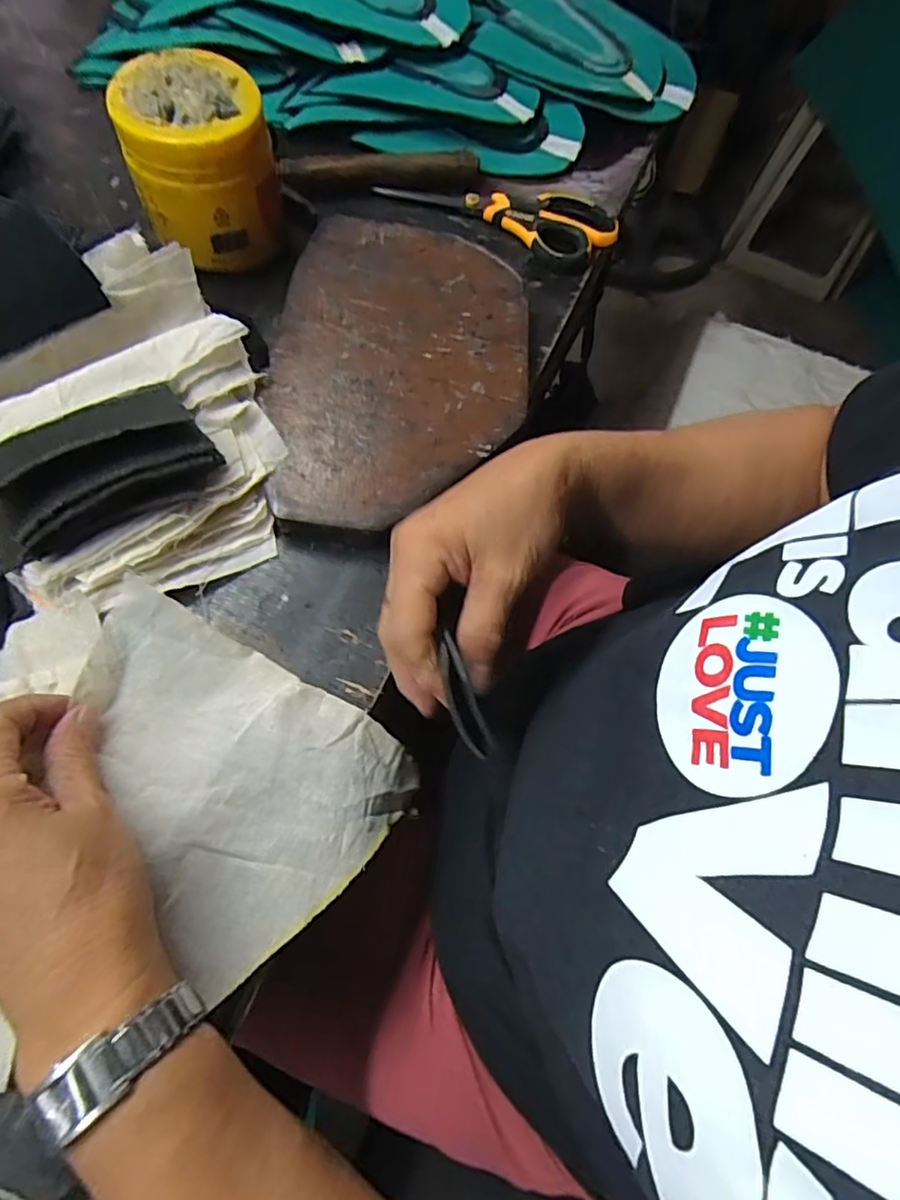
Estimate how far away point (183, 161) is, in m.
0.364
